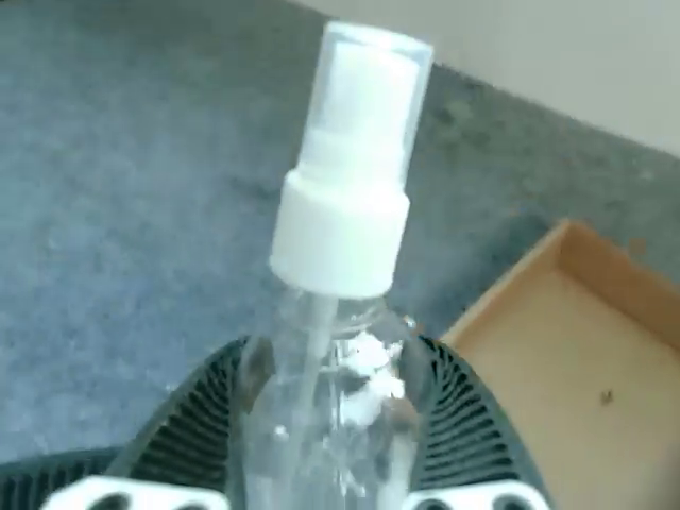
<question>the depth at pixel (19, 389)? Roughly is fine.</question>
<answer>29 cm.</answer>
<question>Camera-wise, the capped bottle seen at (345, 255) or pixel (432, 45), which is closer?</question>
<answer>The capped bottle seen at (345, 255).</answer>
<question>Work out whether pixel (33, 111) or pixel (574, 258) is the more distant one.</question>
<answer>Pixel (33, 111).</answer>
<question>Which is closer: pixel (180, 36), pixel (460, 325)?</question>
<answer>Pixel (460, 325).</answer>
